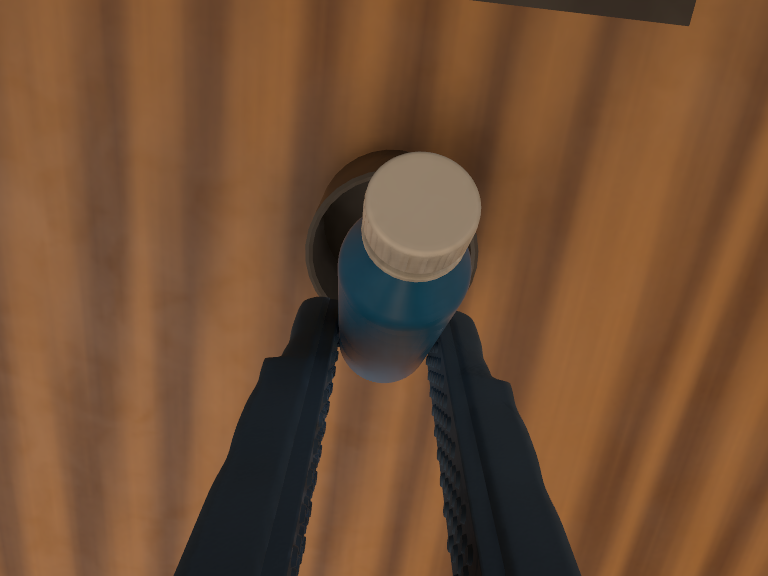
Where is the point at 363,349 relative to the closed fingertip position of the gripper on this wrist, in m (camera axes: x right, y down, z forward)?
(-0.005, 0.002, -0.033)

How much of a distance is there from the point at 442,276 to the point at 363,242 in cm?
1.6

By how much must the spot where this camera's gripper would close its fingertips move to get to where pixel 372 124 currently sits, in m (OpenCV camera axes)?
(-0.006, -0.088, 0.106)

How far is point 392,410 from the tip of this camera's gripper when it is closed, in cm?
17.4

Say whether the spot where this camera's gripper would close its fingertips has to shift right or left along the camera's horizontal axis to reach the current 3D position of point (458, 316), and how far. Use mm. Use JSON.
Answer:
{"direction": "right", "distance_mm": 20}

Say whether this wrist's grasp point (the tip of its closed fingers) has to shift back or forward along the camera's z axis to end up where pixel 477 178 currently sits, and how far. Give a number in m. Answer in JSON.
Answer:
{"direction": "forward", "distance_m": 0.115}

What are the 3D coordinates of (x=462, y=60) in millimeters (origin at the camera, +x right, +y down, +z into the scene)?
(35, -101, 263)

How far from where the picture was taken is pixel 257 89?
269 mm

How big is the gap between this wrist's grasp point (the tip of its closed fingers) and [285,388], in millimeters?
55

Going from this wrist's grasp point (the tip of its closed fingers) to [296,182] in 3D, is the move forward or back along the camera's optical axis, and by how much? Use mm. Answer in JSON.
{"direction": "forward", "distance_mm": 117}

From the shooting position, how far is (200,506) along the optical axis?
0.360 metres

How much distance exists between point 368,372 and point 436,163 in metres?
0.079

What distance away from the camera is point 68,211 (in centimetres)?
29.1

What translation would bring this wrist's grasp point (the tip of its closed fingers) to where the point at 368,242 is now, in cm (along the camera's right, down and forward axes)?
(-0.3, -1.9, -7.4)

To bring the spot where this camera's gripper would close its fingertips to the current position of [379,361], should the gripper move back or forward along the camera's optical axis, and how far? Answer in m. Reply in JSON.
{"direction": "back", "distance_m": 0.028}

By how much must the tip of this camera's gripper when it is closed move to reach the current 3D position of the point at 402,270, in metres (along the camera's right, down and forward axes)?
(0.003, -0.015, -0.075)

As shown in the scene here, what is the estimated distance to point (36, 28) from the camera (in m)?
0.260

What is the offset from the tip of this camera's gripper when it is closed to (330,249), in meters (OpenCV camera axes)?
(-0.027, -0.031, 0.126)

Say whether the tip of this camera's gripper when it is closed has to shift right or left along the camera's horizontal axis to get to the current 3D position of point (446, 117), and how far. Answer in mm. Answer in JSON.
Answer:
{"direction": "right", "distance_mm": 29}

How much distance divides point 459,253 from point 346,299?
0.101 ft
